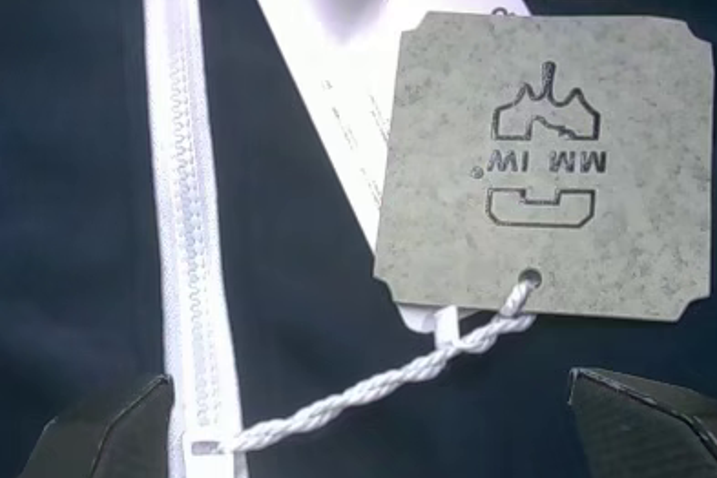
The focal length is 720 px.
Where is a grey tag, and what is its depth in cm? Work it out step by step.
Pixel: (550, 137)
Edges: (388, 155), (709, 172)
Size in the image = √((709 − 388)² + (172 − 155)²) = 321 px
Actual size ≈ 7.0 cm
Distance from the camera = focal length × actual size / size in the image = 720 × 7.0 / 321 = 15.7 cm
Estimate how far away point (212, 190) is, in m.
0.165
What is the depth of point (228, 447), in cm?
14.2
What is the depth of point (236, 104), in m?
0.175
